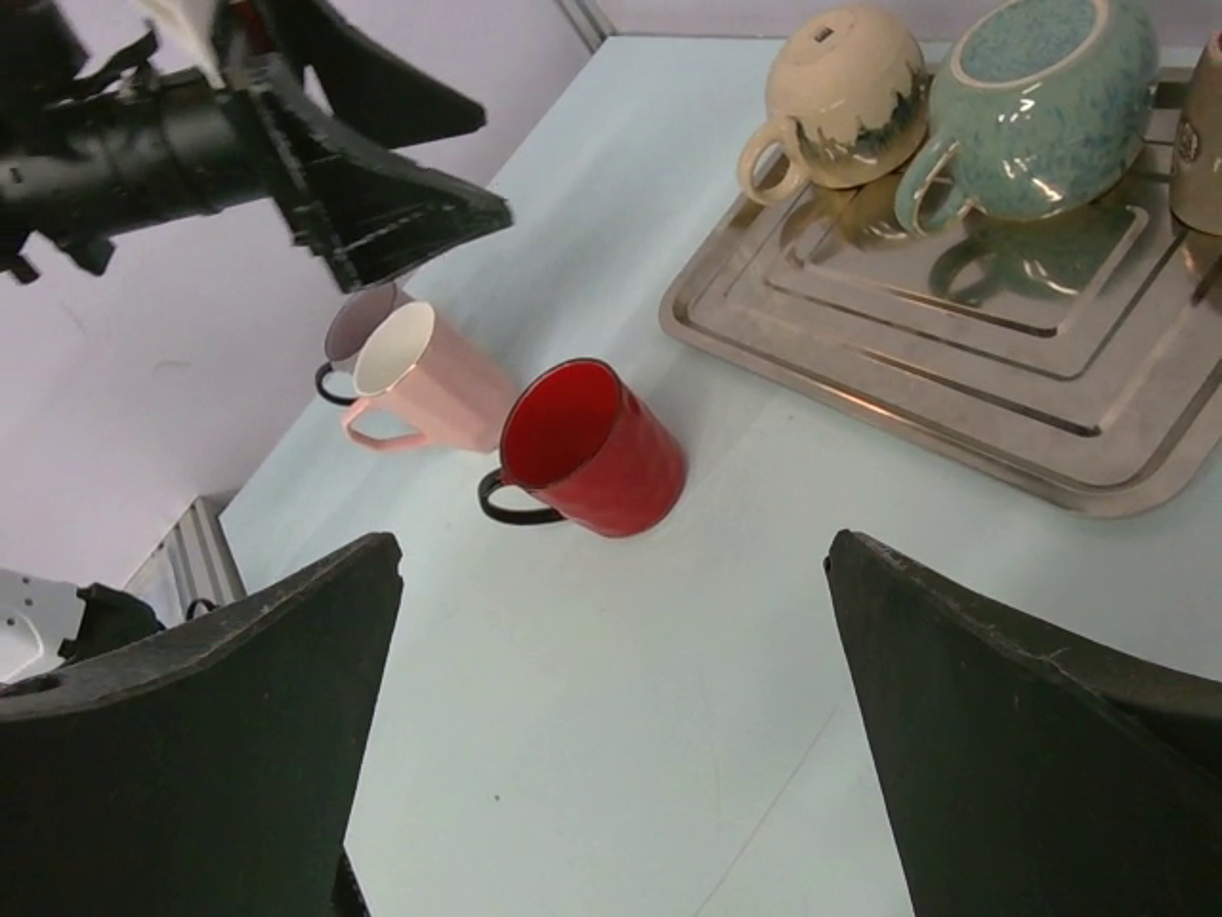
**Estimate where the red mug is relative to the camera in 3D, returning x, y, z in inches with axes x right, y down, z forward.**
-1.3, -1.2, 19.0

